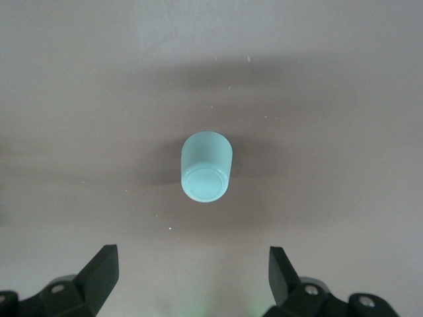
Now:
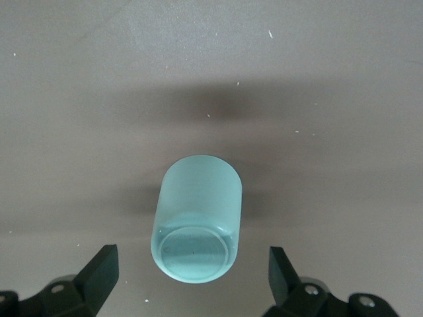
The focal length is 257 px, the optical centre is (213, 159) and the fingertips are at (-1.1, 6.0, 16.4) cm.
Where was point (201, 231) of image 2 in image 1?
[209, 172]
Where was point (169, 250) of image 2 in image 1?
[191, 182]
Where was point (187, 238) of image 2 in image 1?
[201, 175]
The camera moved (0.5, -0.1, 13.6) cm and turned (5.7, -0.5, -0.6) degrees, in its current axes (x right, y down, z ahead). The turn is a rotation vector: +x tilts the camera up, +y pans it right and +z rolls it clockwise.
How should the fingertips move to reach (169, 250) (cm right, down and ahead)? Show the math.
Same point in image 1: (191, 182)
Lens distortion: small
Corrected for the turn = (191, 182) rotated by (-5.7, 0.5, 0.6) degrees = (193, 208)
Shift in y = 208 − 250 = -42 px
Pixels from centre = 208 − 159 = 49 px
Depth = (focal length × move down − pixels from centre × move ahead) / shift = (257 × (-0.1) − 49 × 13.6) / (-42) = (-25.7 − 666.4) / (-42) = -692.1 / (-42) = 16.5 cm
Right of the camera = (x − centre x) × depth / focal length = (169 − 213) × 16.5 / 257 = -2.8 cm
Down from the camera = (y − centre y) × depth / focal length = (250 − 159) × 16.5 / 257 = 5.8 cm
From the fingertips = (right, down, depth) − fingertips = (-2.8, 5.8, 16.5) − (-1.1, 6.0, 16.4) = (-1.7, -0.2, 0.1) cm
Would the fingertips close on that exact spot? yes
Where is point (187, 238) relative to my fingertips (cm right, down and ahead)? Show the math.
Same point in image 1: (201, 175)
Lens distortion: small
Corrected for the turn = (201, 175) rotated by (-5.7, 0.5, 0.6) degrees = (203, 201)
Shift in y = 201 − 238 = -37 px
Pixels from centre = 201 − 159 = 42 px
Depth = (focal length × move down − pixels from centre × move ahead) / shift = (257 × (-0.1) − 42 × 13.6) / (-37) = (-25.7 − 571.2) / (-37) = -596.9 / (-37) = 16.1 cm
Right of the camera = (x − centre x) × depth / focal length = (187 − 213) × 16.1 / 257 = -1.6 cm
Down from the camera = (y − centre y) × depth / focal length = (238 − 159) × 16.1 / 257 = 4.9 cm
From the fingertips = (right, down, depth) − fingertips = (-1.6, 4.9, 16.1) − (-1.1, 6.0, 16.4) = (-0.5, -1.1, -0.3) cm
Would the fingertips close on that exact spot? maybe
